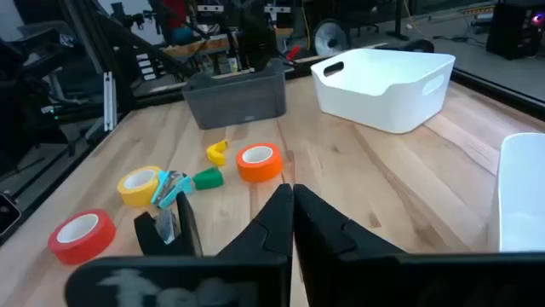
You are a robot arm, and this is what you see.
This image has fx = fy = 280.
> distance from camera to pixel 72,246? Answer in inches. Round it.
Approximately 11 inches.
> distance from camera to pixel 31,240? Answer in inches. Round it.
Approximately 13 inches.
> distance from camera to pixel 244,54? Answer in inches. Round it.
Approximately 21 inches.
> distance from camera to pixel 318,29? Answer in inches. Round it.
Approximately 128 inches.
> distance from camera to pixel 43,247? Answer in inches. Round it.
Approximately 13 inches.
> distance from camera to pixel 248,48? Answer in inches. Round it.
Approximately 21 inches.
